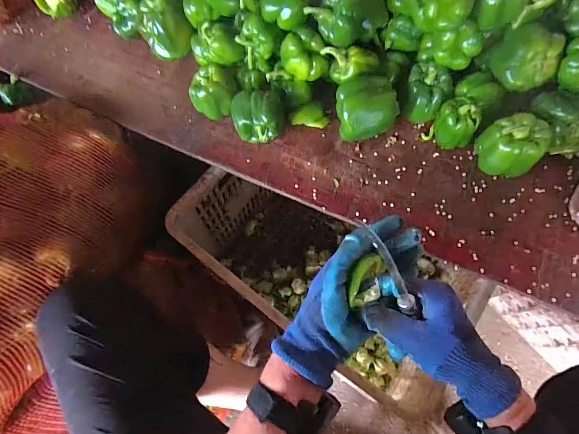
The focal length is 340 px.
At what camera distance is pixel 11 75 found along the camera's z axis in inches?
26.69

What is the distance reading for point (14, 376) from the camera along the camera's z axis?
47.8 cm

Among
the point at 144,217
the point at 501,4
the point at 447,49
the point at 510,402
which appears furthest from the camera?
the point at 144,217

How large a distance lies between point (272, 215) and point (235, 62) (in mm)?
402

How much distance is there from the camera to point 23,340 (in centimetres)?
46.8

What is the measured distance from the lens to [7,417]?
49.5 cm

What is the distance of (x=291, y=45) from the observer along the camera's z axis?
0.51 m

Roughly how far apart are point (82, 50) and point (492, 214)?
816 mm

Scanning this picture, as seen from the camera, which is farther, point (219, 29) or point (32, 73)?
point (32, 73)

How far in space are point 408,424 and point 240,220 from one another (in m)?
0.56

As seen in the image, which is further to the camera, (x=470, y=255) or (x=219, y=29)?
(x=219, y=29)

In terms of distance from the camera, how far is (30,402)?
0.51 m

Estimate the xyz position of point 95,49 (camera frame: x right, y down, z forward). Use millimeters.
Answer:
(-397, -342, 705)

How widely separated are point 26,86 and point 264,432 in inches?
30.27

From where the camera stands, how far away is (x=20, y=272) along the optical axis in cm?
47.1

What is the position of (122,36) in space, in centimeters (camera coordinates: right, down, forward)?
(-33.1, -35.7, 68.3)

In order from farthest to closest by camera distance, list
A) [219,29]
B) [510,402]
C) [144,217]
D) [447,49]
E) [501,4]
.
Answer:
[144,217] > [219,29] > [447,49] > [501,4] > [510,402]

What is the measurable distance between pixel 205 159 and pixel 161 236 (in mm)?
194

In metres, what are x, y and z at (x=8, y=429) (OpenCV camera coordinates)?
(-0.406, 0.306, 0.497)

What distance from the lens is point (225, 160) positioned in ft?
1.90

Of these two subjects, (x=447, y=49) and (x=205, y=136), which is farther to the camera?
(x=205, y=136)

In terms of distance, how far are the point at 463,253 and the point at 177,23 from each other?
2.031 feet

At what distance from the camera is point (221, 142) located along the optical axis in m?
0.60
